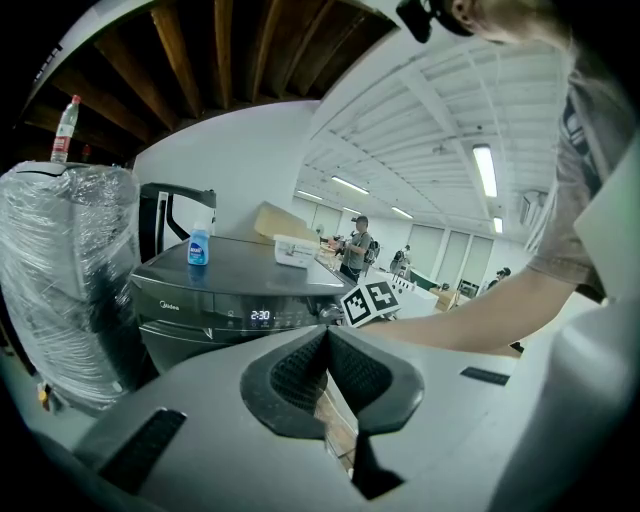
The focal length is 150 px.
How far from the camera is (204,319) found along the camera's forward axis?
0.258 metres

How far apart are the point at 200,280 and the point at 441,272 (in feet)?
20.328

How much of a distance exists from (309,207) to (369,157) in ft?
12.547

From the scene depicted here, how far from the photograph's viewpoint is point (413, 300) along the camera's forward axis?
8.702ft

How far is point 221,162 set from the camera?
116.8 centimetres

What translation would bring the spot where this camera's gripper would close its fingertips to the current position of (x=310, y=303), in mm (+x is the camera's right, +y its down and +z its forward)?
(-40, 70, 255)

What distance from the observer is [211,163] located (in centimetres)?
112.0

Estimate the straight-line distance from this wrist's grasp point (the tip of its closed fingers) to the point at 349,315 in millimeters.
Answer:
175

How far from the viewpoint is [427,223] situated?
4716 millimetres

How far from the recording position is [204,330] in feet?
0.857

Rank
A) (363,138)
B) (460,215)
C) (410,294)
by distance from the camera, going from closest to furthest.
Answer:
(363,138) → (410,294) → (460,215)

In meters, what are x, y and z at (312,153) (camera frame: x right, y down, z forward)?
(-0.248, -2.333, 3.103)

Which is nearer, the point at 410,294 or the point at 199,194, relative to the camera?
the point at 199,194

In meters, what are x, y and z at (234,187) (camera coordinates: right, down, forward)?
(-0.893, -0.674, 1.320)

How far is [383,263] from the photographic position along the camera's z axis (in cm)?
544.4

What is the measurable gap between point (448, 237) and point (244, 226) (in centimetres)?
589.0

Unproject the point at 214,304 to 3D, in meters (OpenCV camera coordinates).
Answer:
(-0.222, 0.103, 0.261)

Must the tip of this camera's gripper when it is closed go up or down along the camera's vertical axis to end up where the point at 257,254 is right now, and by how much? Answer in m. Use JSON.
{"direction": "up", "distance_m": 0.053}

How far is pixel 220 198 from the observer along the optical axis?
1.271 meters

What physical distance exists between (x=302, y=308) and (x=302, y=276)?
0.418 ft

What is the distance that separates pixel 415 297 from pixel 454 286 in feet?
10.609

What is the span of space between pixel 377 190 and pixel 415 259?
279.0 centimetres

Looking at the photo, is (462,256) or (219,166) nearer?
(219,166)

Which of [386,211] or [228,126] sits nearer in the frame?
[228,126]

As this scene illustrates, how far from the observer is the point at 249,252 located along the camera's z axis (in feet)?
1.869

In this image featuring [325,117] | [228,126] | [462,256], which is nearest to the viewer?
[228,126]

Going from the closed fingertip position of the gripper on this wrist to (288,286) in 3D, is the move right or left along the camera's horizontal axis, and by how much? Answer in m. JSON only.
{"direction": "left", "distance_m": 0.096}
